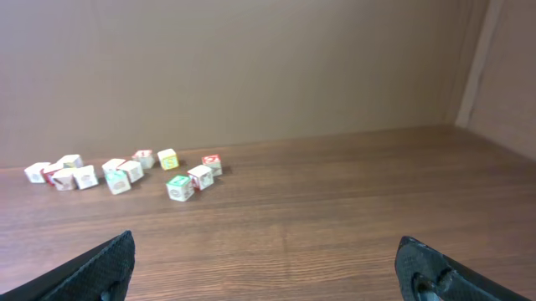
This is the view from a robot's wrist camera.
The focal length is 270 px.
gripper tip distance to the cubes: 362mm
